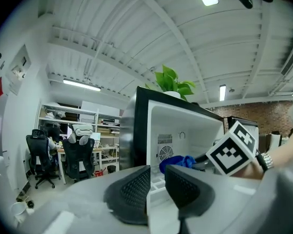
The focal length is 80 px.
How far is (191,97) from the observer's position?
335.4 cm

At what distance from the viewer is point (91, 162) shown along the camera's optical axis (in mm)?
1219

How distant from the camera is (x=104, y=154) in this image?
312.8 centimetres

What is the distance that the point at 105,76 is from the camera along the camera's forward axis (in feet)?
8.189

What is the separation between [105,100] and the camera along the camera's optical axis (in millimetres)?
3772

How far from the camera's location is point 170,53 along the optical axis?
1.571 meters

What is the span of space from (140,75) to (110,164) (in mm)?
3318

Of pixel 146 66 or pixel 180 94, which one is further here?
pixel 146 66

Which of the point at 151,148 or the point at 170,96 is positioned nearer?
the point at 170,96

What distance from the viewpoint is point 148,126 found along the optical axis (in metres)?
0.132

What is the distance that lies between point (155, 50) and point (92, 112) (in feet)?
9.204

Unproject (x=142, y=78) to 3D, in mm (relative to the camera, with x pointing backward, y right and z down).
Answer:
(-2491, -134, -1232)

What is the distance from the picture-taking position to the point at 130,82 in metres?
2.803

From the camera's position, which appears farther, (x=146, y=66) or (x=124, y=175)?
(x=146, y=66)

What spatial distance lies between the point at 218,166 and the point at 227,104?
169.52 inches

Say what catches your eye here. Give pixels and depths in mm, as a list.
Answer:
- cloth (176, 161): 227 mm

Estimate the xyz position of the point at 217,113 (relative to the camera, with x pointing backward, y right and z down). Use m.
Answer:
(-2.944, 3.312, -0.249)

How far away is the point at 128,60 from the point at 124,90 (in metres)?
1.679
